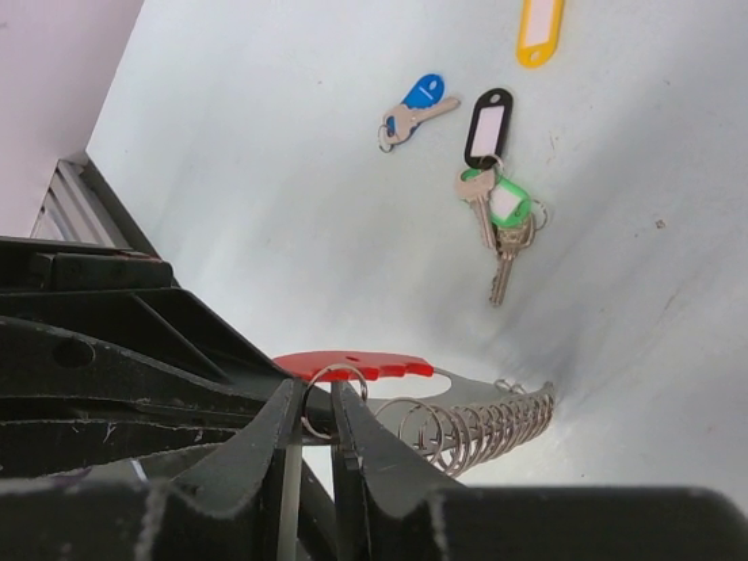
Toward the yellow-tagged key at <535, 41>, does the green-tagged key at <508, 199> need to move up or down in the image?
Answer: Up.
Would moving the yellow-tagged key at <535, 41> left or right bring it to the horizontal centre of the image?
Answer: Left.
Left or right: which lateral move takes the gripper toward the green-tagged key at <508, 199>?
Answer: Right.
